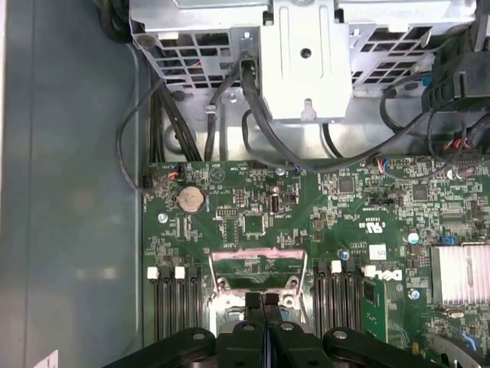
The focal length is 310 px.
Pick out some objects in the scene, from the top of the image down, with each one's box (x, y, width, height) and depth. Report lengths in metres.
1. black cable: [99, 0, 33, 44], 0.191 m
2. black cable: [204, 62, 36, 99], 0.230 m
3. black cable: [242, 67, 184, 106], 0.178 m
4. black cable: [379, 72, 53, 69], 0.230 m
5. black cable: [116, 79, 52, 116], 0.205 m
6. black cable: [157, 84, 45, 77], 0.256 m
7. black cable: [152, 97, 13, 66], 0.260 m
8. black cable: [242, 110, 54, 60], 0.249 m
9. black cable: [427, 111, 40, 55], 0.230 m
10. black cable: [467, 113, 23, 32], 0.223 m
11. black cable: [322, 123, 22, 35], 0.245 m
12. green circuit board: [143, 162, 347, 192], 0.237 m
13. silver heat sink: [431, 245, 59, 59], 0.223 m
14. black memory slot: [345, 272, 11, 58], 0.232 m
15. black memory slot: [332, 274, 13, 53], 0.233 m
16. black memory slot: [354, 274, 8, 57], 0.228 m

